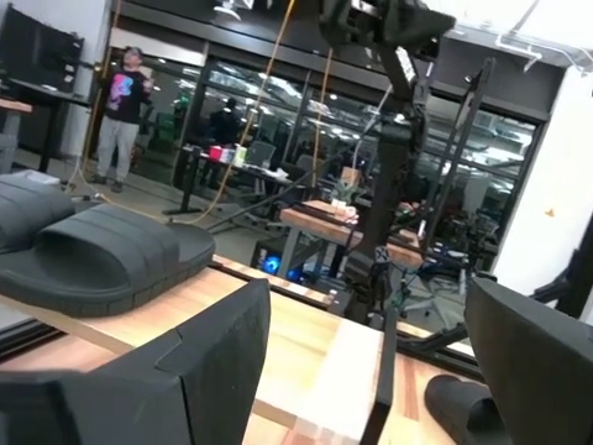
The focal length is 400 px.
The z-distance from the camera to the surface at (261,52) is 516.9 cm.
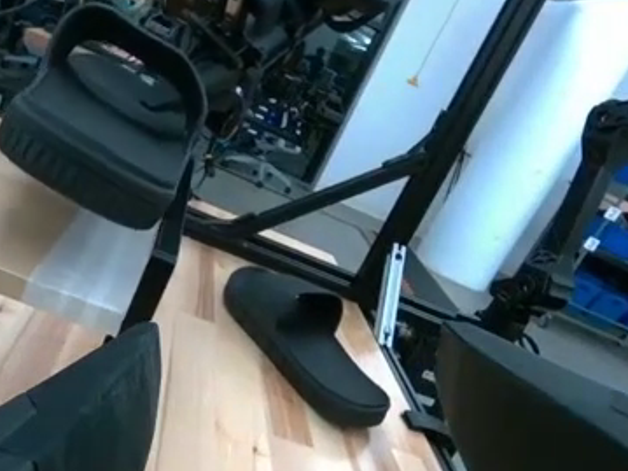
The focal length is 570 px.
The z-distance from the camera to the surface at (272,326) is 58.7 cm.
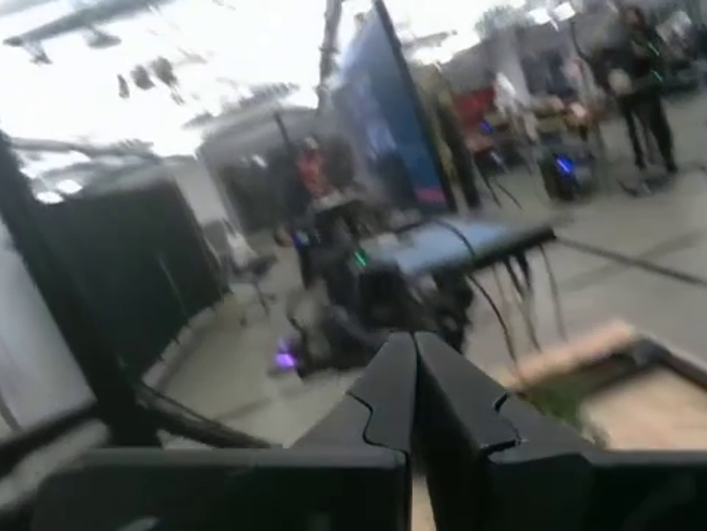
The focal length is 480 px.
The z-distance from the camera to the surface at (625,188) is 465.8 cm.
